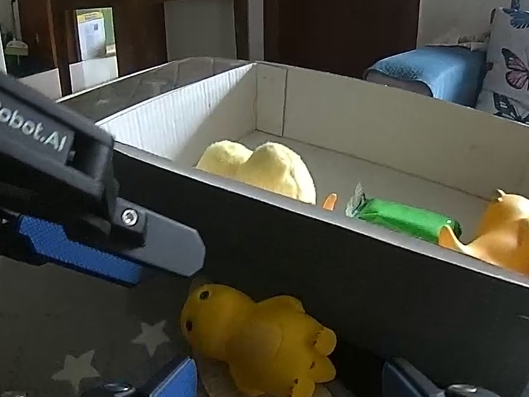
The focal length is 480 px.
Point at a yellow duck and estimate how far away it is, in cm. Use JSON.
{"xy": [273, 348], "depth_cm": 18.7}
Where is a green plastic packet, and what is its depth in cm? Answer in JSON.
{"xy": [418, 219], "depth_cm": 26.4}
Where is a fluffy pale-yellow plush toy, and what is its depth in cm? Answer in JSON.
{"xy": [273, 166], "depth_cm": 24.4}
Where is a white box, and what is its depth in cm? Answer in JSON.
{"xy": [475, 322], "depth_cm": 18.3}
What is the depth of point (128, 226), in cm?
14.5
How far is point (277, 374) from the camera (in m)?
0.18
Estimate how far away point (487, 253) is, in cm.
21.6
